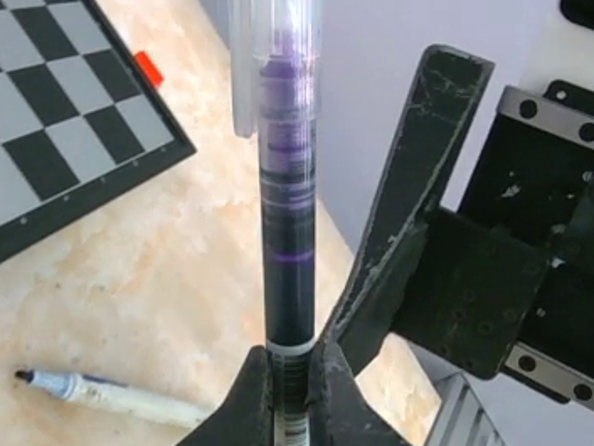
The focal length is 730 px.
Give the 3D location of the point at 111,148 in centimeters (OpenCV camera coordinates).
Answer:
(-11.0, -4.3, 43.4)

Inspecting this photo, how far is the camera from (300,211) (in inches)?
4.83

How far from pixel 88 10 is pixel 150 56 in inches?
3.30

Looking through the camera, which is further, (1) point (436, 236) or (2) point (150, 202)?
(2) point (150, 202)

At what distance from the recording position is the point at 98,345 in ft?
1.24

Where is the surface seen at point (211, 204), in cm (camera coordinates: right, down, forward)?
(-6.3, -1.3, 53.1)

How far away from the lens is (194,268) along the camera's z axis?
479mm

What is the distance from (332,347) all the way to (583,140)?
0.12 metres

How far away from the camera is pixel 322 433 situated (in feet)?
0.32

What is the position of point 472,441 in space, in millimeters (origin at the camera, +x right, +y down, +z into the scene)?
(168, 211, 689)

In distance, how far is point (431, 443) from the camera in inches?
24.67

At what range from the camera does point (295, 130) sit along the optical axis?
0.384ft

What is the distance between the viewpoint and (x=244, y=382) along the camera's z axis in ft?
0.40

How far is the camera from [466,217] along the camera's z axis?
0.25 meters

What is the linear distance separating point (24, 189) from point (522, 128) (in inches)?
9.63

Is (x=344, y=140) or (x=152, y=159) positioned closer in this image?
(x=152, y=159)

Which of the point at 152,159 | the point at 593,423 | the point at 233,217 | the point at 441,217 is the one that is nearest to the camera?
the point at 441,217

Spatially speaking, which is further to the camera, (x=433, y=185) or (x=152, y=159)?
(x=152, y=159)

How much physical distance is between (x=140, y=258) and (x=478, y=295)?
0.25 meters

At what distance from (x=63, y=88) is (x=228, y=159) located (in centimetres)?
18.0

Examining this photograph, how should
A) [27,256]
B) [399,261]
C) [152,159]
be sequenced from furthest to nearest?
[152,159] > [27,256] > [399,261]

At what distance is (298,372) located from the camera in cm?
13.0
